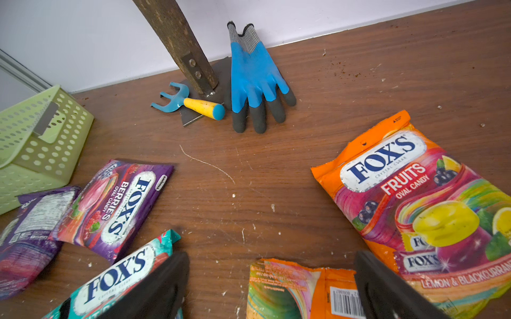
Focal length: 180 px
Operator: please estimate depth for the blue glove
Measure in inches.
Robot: 12.9
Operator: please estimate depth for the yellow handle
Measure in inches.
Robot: 12.0
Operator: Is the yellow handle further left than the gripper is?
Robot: yes
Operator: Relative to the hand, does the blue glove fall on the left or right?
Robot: left
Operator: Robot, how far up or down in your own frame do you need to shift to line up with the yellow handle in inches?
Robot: 1.0 up
